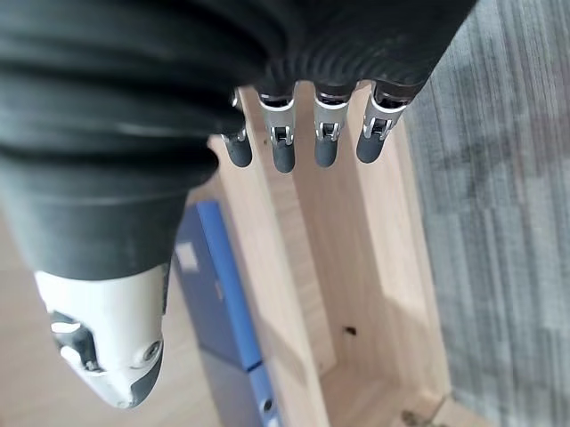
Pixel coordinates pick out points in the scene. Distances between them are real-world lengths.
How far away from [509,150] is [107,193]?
689mm

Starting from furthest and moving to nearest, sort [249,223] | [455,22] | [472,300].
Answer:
1. [472,300]
2. [249,223]
3. [455,22]

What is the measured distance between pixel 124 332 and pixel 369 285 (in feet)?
2.51

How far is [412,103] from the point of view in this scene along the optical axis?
0.62 metres

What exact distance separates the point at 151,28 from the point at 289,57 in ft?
0.13

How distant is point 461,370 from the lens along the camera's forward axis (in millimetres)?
694

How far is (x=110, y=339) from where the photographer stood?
66mm

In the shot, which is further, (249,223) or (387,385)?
(387,385)

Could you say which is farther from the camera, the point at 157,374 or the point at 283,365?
the point at 283,365

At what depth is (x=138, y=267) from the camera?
0.200 feet

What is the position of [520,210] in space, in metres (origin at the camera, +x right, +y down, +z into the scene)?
(0.483, -0.031, 0.536)

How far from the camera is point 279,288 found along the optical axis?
41.7cm

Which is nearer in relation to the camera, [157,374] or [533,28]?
[157,374]

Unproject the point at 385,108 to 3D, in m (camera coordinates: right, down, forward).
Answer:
(0.056, -0.058, 0.138)

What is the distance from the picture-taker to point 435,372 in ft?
2.24

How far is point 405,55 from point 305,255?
80.5 cm

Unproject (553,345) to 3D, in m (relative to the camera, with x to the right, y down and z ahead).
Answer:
(0.569, 0.241, 0.547)

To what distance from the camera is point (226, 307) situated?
1.590 feet

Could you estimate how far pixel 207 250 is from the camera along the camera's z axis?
472mm

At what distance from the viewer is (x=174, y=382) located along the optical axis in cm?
62.7

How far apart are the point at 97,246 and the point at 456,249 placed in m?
0.74

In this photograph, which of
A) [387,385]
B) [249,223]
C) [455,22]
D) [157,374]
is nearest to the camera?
[455,22]

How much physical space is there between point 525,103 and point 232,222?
0.56 m
